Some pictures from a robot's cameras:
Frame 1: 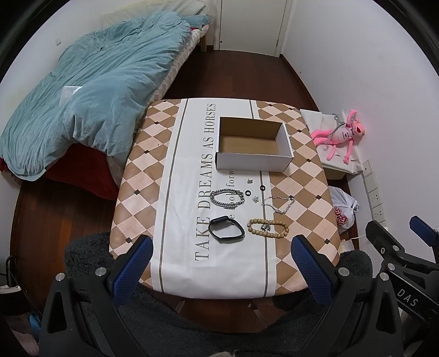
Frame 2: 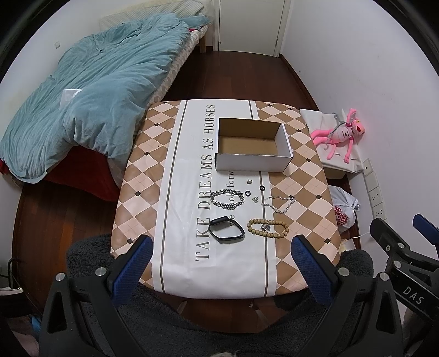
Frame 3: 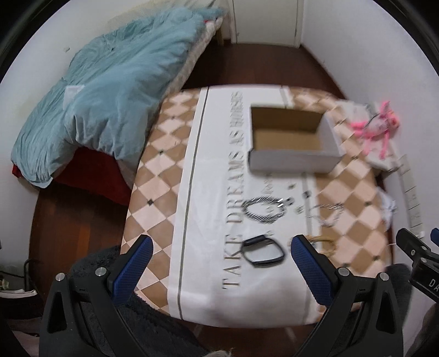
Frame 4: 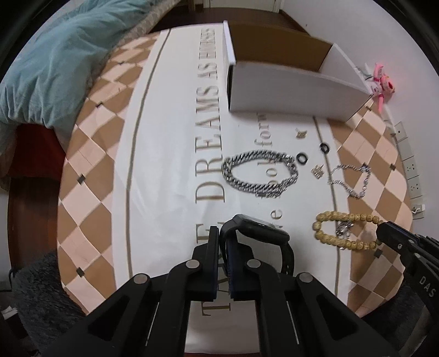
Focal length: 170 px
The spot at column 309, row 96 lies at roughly 5.8 in from the camera.
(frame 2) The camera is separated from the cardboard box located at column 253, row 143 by 18.1 in.
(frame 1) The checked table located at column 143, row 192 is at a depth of 14.9 in.
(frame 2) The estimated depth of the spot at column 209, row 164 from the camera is 16.7 in.
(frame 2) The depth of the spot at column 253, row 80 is 54.6 in.
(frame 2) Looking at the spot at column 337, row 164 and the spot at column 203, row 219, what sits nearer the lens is the spot at column 203, row 219.
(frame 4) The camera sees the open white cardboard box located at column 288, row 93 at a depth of 5.8 in.
